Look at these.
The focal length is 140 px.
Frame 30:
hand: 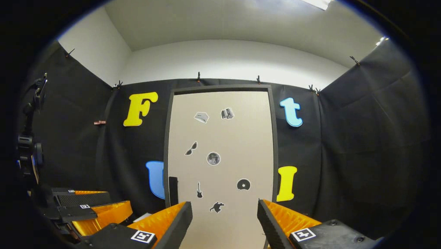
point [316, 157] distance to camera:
34 inches
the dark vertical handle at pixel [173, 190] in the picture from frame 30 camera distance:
15 inches
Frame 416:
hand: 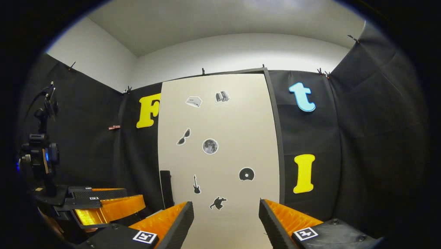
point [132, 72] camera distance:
57 inches
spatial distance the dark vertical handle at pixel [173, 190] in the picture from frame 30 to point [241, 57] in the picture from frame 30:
64 inches
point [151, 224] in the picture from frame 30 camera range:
3 inches
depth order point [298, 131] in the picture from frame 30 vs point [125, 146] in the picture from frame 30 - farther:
point [298, 131] in the picture from frame 30
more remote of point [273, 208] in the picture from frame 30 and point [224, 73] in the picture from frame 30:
point [224, 73] in the picture from frame 30
